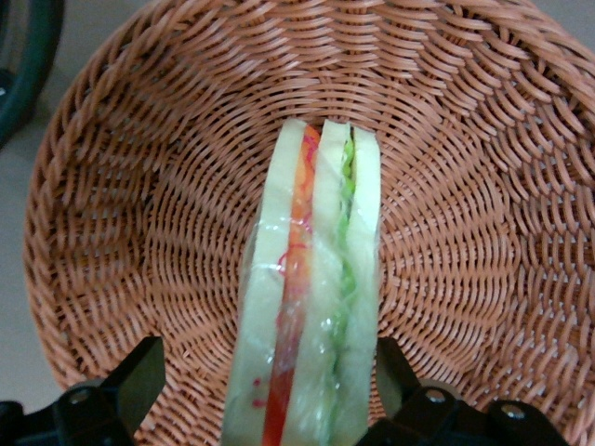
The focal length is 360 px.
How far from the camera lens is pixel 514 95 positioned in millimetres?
167

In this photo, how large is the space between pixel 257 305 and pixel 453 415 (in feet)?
0.226

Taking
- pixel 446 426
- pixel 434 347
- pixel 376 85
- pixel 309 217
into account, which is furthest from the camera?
pixel 434 347

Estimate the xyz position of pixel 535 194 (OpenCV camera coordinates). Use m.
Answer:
(0.122, -0.017, 0.185)

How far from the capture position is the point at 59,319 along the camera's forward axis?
0.184m

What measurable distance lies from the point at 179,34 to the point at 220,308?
14.7 centimetres

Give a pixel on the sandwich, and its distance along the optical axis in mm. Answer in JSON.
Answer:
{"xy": [311, 307], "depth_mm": 130}

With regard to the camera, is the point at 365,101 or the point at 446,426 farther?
the point at 365,101

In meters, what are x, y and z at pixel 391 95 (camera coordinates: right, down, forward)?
(0.049, -0.071, 0.192)

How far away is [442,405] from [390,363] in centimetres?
2.8

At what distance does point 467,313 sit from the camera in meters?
0.208

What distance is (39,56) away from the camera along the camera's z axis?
205 millimetres

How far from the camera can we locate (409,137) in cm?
19.7

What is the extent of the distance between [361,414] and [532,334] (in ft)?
0.412

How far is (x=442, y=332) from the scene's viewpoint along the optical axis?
0.692 feet

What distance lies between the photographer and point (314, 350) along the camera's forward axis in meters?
0.123

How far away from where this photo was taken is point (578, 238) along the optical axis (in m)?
0.175

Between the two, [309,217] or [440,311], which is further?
[440,311]
